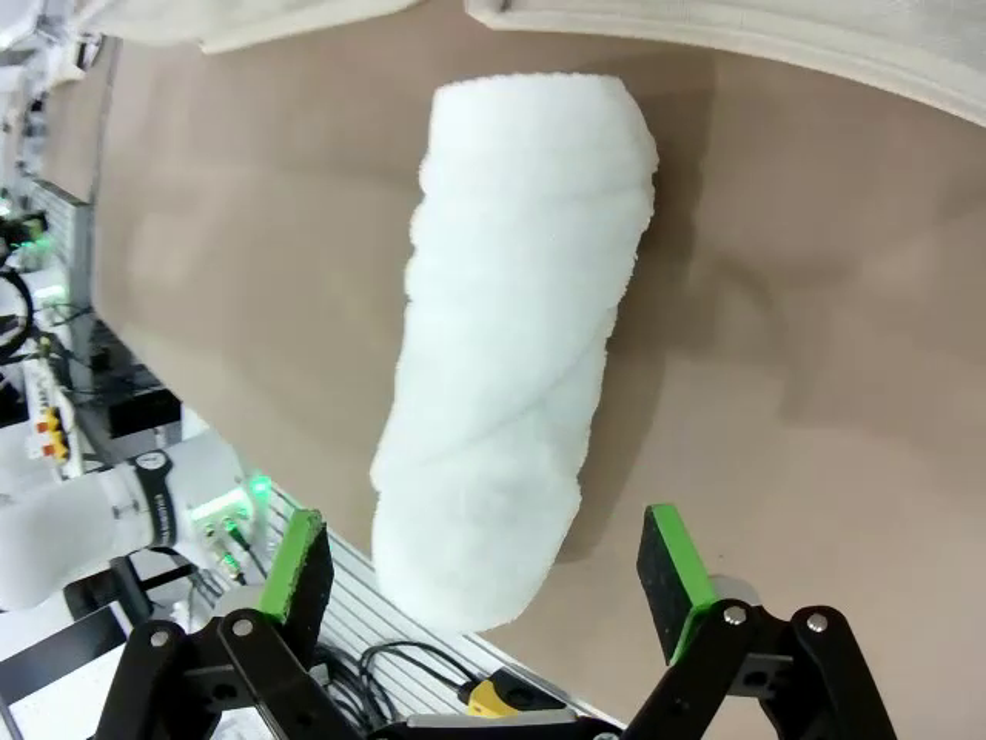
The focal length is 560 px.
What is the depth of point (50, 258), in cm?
141.4
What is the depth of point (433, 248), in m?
0.172
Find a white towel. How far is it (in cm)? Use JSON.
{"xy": [532, 216], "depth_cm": 15.4}
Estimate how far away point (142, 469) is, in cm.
58.8
